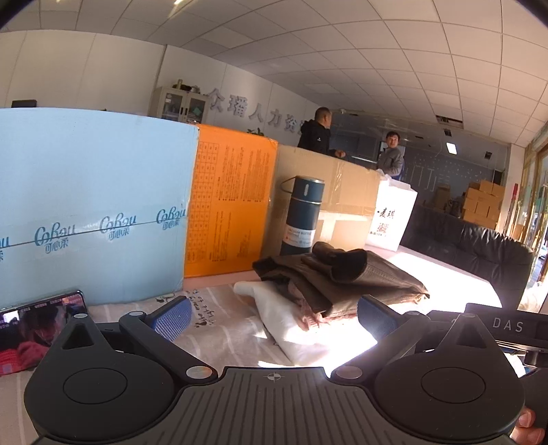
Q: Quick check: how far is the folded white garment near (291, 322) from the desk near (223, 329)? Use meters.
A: Approx. 0.095 meters.
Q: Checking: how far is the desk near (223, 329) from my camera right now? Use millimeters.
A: Approx. 307 millimeters.
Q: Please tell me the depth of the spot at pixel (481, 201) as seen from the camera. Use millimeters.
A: Approx. 2978 millimeters.
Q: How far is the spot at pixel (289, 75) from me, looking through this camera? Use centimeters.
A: Approx. 402.8 centimeters.
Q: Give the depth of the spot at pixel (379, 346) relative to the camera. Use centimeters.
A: Approx. 7.3 centimeters.
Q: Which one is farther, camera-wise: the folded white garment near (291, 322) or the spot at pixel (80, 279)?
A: The folded white garment near (291, 322).
